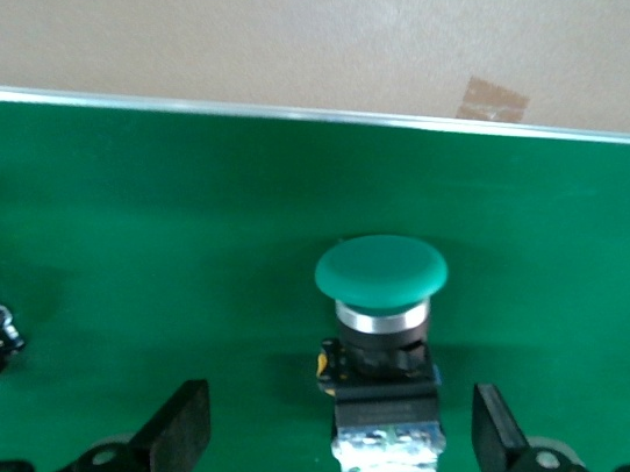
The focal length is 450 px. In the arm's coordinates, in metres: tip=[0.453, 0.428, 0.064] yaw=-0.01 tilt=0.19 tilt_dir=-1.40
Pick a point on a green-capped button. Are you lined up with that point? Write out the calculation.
Green-capped button: at (379, 358)
Where the gripper would land: (345, 394)
Error right in the image ≈ 0.012 m
Error up in the image ≈ 0.026 m
Image right, in the arm's axes = (cos(yaw), sin(yaw)) = (cos(-0.01), sin(-0.01)) = (1.000, -0.010)
Image up, in the arm's axes = (-sin(yaw), cos(yaw)) = (0.010, 1.000)
Move = error right × image right + error up × image up = 0.012 × (1.000, -0.010) + 0.026 × (0.010, 1.000) = (0.012, 0.026) m
Target = tip + move = (0.453, 0.428) + (0.012, 0.026) = (0.465, 0.454) m
Distance to move = √(0.012² + 0.026²) = 0.029 m
Lined up (within 0.02 m)? 0.029 ≥ 0.02, so no
